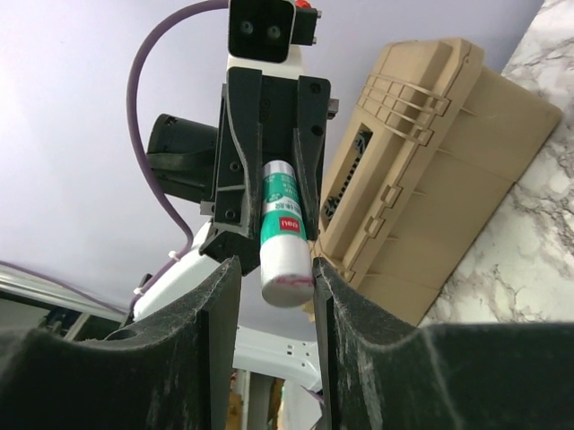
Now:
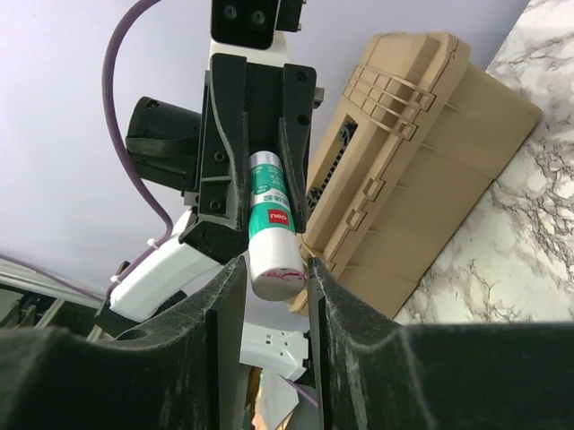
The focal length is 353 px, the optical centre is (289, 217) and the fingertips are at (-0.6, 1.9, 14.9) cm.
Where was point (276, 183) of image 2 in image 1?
[289, 191]
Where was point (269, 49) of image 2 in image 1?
[284, 62]
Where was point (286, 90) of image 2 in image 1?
[300, 101]
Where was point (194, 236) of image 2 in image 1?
[214, 248]
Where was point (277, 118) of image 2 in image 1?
[291, 129]
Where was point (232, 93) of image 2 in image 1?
[248, 105]
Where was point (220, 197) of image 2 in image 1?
[235, 206]
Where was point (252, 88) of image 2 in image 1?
[267, 100]
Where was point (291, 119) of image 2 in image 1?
[304, 129]
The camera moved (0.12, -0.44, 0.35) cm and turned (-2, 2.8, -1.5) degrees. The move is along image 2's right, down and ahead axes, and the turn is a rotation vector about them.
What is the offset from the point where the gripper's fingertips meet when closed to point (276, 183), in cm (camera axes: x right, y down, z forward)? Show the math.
Same point in image 1: (289, 191)
Lens distortion: small
Without the rotation = (289, 191) rotated by (2, -2.8, 1.5) degrees = (273, 178)
Shift in y = 178 - 183 = -5 px, too small to triangulate
Depth ≈ 16.1 cm
Right of the camera = (x - centre x) × depth / focal length = (276 - 289) × 16.1 / 353 = -0.6 cm
Down from the camera = (y - centre y) × depth / focal length = (183 - 217) × 16.1 / 353 = -1.6 cm
From the fingertips = (right, down, depth) - fingertips = (-0.6, -1.6, 16.1) - (-0.6, 1.9, 14.9) = (0.0, -3.5, 1.2) cm
Would closing now pinch that exact spot? no
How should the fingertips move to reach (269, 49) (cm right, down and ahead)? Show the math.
Same point in image 1: (284, 62)
Lens distortion: small
Without the rotation = (284, 62) rotated by (2, -2.8, 1.5) degrees = (271, 46)
Shift in y = 46 - 49 = -3 px, too small to triangulate
Depth ≈ 23.7 cm
Right of the camera = (x - centre x) × depth / focal length = (269 - 289) × 23.7 / 353 = -1.3 cm
Down from the camera = (y - centre y) × depth / focal length = (49 - 217) × 23.7 / 353 = -11.3 cm
From the fingertips = (right, down, depth) - fingertips = (-1.3, -11.3, 23.7) - (-0.6, 1.9, 14.9) = (-0.7, -13.2, 8.8) cm
Would closing now pinch that exact spot? no
